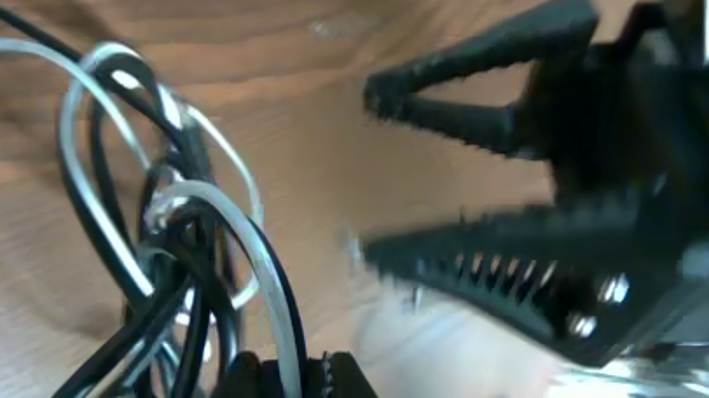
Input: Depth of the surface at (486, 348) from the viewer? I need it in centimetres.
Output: 63.8 centimetres.
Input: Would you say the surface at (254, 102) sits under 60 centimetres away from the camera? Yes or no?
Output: Yes.
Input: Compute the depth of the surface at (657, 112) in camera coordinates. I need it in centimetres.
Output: 15.6 centimetres.
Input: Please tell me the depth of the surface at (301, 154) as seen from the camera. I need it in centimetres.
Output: 41.0 centimetres.
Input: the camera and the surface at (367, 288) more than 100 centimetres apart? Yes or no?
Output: No.
